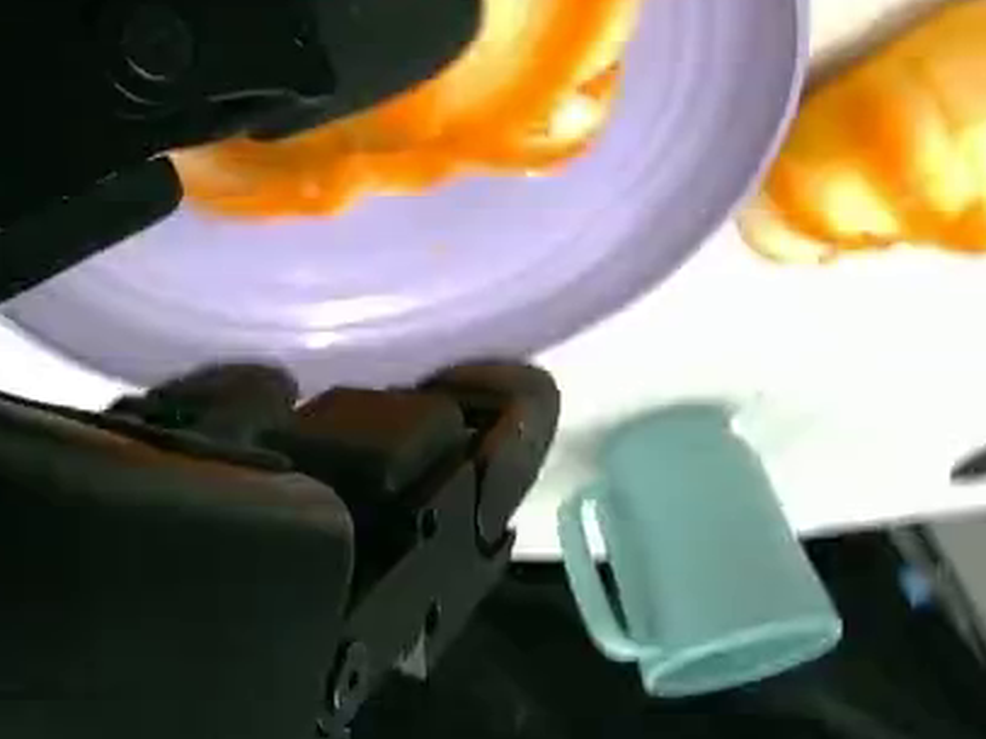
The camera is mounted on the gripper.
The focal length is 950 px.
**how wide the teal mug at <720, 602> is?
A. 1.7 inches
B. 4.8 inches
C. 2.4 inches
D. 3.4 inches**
D

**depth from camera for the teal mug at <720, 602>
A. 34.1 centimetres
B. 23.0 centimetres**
A

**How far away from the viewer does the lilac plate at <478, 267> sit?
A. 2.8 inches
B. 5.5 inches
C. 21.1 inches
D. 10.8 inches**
D

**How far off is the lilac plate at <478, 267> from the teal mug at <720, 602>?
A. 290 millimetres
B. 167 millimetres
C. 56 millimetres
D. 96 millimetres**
B

